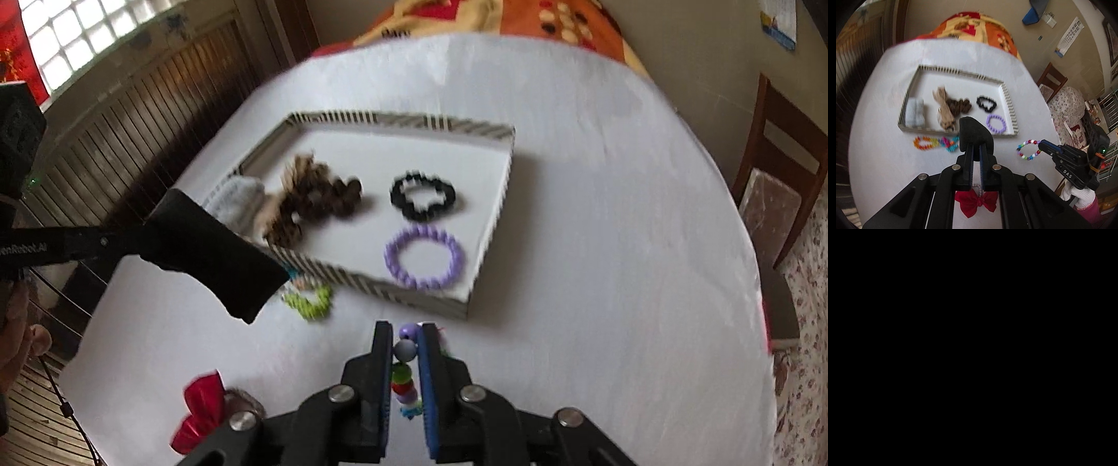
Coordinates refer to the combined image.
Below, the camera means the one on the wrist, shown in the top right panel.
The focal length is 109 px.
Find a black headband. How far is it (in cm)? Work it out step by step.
Pixel: (974, 135)
Opposite edges: (976, 119), (977, 161)
Apparent size = √((977 − 976)² + (161 − 119)²) = 42 px
Physical size ≈ 5.1 cm
Depth = focal length × physical size / apparent size = 109 × 5.1 / 42 = 13.2 cm
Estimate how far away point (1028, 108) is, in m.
0.459
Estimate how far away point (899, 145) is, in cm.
20.6
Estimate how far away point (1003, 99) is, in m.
0.398
